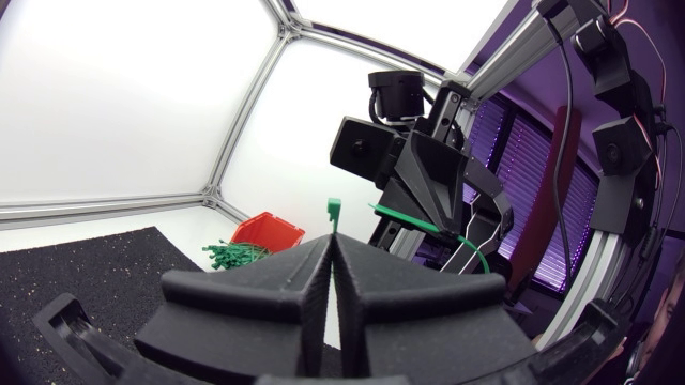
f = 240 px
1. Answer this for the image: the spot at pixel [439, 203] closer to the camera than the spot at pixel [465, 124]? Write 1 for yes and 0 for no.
1
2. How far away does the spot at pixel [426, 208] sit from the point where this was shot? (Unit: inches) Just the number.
4.7
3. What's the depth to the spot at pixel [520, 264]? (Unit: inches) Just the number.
62.9
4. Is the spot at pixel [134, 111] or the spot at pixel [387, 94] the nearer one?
spot at pixel [387, 94]
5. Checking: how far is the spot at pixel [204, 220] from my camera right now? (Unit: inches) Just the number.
28.5
